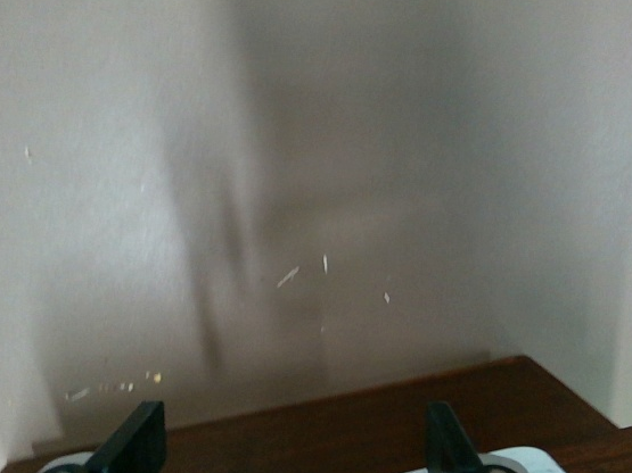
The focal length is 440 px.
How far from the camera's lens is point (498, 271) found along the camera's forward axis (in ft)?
0.961

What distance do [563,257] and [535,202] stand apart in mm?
47

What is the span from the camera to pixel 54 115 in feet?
0.735

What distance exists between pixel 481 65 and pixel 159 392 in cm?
27.5

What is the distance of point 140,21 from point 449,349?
269mm

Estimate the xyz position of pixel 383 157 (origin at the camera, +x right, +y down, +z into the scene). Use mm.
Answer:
(40, -46, 260)

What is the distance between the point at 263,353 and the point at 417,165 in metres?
0.150

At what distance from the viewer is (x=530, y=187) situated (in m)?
0.282

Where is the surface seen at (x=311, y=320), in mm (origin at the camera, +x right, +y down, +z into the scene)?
(-3, 53, 276)

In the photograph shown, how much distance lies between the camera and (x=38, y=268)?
0.240m

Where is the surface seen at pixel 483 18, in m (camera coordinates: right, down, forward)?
(0.095, -0.124, 0.251)

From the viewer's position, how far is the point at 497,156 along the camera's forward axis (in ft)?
0.896

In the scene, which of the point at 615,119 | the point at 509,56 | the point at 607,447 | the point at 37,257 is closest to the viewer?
the point at 607,447

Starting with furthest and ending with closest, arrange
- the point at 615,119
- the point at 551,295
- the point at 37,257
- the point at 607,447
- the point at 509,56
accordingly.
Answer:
1. the point at 551,295
2. the point at 615,119
3. the point at 509,56
4. the point at 37,257
5. the point at 607,447

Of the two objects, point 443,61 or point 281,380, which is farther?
point 281,380

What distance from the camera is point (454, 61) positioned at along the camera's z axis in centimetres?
25.4

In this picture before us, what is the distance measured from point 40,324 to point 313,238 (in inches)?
6.38

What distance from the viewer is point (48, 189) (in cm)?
23.1

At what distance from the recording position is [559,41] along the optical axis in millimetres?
262

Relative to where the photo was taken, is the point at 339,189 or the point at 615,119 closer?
the point at 339,189

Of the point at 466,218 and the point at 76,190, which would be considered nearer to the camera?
the point at 76,190

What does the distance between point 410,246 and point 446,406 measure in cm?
14.7

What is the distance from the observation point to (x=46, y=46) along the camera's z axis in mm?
216
